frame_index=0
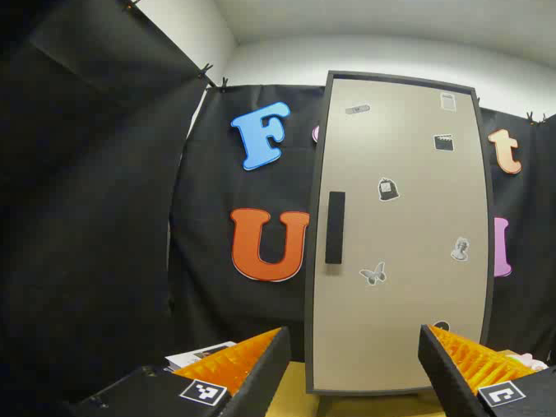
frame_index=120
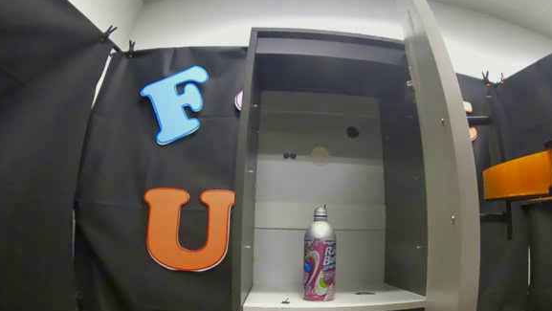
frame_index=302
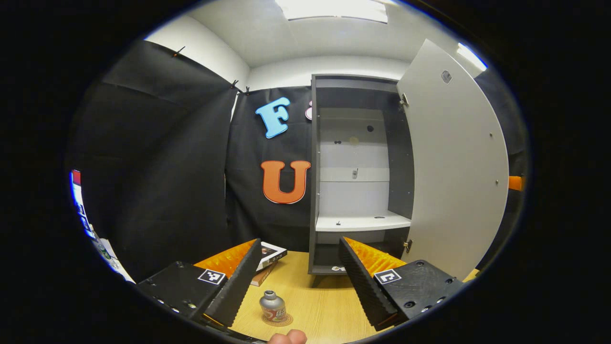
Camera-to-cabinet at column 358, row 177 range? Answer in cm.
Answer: That's 65.8 centimetres.
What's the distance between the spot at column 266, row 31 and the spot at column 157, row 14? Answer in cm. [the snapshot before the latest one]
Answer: It comes to 167.3 centimetres.
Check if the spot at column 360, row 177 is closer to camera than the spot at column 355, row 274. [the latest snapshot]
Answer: no
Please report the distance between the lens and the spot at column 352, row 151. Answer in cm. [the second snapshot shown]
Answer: That's 78.8 centimetres.
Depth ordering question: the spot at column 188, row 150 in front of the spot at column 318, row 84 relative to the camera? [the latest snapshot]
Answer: no
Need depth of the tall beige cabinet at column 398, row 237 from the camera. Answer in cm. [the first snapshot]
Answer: Roughly 43.4 centimetres from the viewpoint.
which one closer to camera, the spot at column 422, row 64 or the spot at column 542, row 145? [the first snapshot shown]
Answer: The spot at column 542, row 145 is closest.
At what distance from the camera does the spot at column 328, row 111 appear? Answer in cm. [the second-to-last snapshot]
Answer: 83.1 centimetres, roughly.
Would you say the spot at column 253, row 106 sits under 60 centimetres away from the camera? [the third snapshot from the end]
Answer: no
